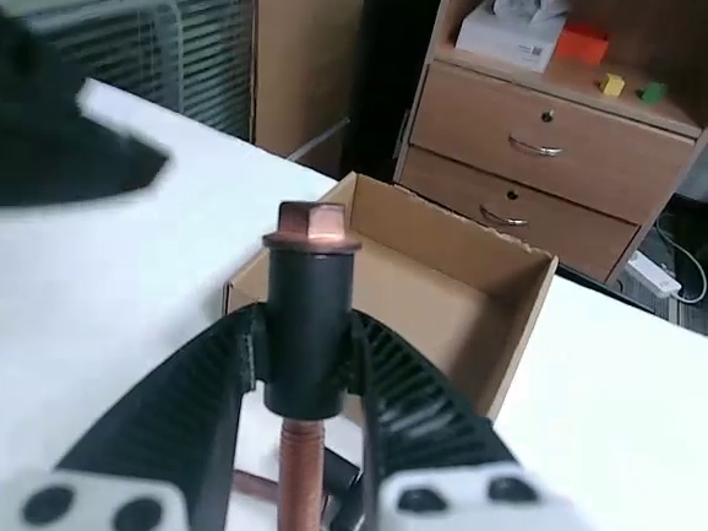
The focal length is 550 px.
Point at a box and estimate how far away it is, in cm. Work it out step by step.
Pixel: (524, 44)
Edges: (466, 19), (555, 45)
Size in pixels = sqrt((555 - 466)^2 + (45 - 19)^2) = 93 px
True size ≈ 18.9 cm
Depth = focal length * true size / size in pixels = 550 * 18.9 / 93 = 111.8 cm
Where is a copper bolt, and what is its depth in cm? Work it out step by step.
Pixel: (300, 473)
Edges: (279, 476), (322, 477)
Size in pixels = sqrt((322 - 279)^2 + (477 - 476)^2) = 43 px
True size ≈ 1.1 cm
Depth = focal length * true size / size in pixels = 550 * 1.1 / 43 = 14.1 cm
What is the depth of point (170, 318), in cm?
34.3
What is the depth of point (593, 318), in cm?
40.1
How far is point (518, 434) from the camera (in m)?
0.32
